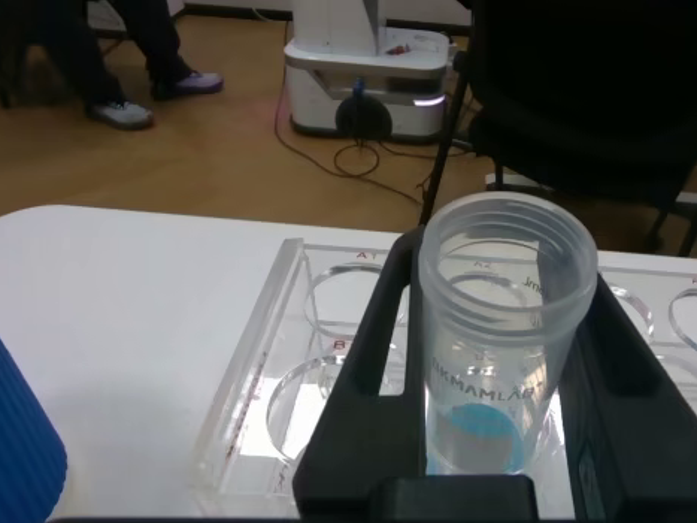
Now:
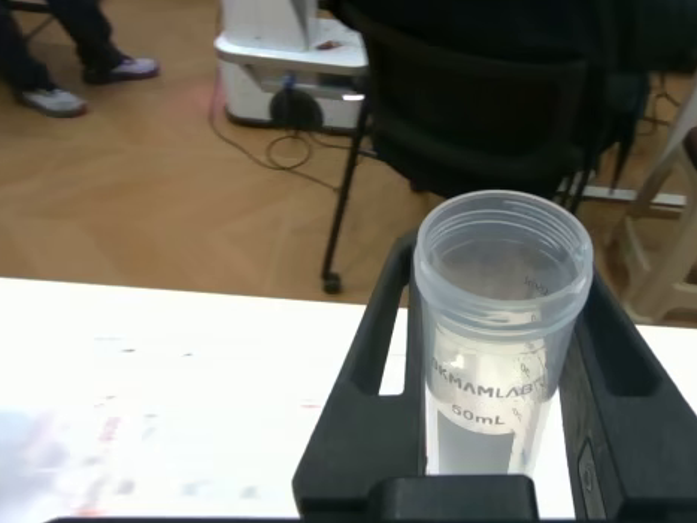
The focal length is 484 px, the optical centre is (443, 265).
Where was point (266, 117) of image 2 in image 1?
[333, 125]
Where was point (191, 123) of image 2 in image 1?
[256, 133]
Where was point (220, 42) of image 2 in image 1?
[289, 49]
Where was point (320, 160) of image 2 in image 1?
[389, 168]
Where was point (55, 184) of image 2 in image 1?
[123, 193]
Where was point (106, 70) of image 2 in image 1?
[173, 84]
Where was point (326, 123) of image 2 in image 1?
[395, 130]
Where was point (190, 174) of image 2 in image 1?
[256, 182]
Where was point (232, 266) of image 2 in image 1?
hidden
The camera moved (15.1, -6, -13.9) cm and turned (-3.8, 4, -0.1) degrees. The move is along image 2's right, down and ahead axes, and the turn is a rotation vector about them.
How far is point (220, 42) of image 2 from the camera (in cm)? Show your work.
Same point in image 1: (289, 49)
Lens distortion: small
With the camera's turn undone = (289, 49) rotated by (3.8, -4, 0.1) degrees = (245, 3)
Disparity in y = 3 - 42 = -39 px
Pixels from centre = 3 - 265 = -262 px
Depth = (focal length * move down - pixels from centre * move ahead) / disparity = (484 * (-6) - (-262) * (-13.9)) / (-39) = (-2904 - 3641.8) / (-39) = -6545.8 / (-39) = 167.8 cm
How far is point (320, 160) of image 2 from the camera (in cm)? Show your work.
Same point in image 1: (389, 168)
Lens distortion: small
With the camera's turn undone = (389, 168) rotated by (3.8, -4, 0.1) degrees = (354, 133)
Disparity in x = 354 - 320 = 34 px
Pixels from centre = 354 - 443 = -89 px
Depth = (focal length * move right - pixels from centre * move ahead) / disparity = (484 * 15.1 - (-89) * (-13.9)) / 34 = (7308.4 - 1237.1) / 34 = 6071.3 / 34 = 178.6 cm
